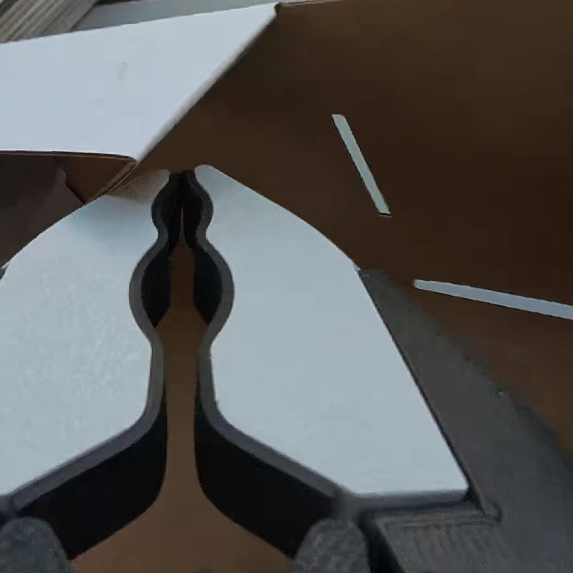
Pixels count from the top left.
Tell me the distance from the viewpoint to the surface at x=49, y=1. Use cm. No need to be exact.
~47 centimetres

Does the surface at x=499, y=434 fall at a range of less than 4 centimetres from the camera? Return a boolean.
false

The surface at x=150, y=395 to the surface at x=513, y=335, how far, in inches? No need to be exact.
~6 inches

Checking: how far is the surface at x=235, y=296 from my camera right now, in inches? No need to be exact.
~4 inches

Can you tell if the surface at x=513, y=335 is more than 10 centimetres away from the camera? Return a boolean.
true

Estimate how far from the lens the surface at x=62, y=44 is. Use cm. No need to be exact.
~15 centimetres

